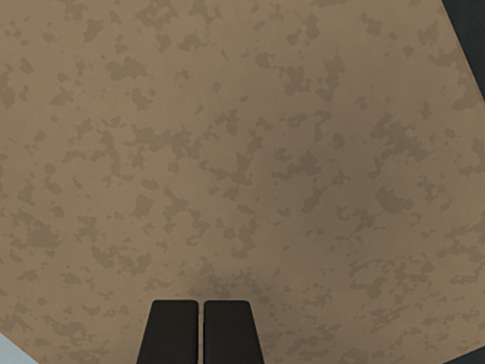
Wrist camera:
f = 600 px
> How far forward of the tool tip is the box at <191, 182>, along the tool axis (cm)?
3.2 centimetres
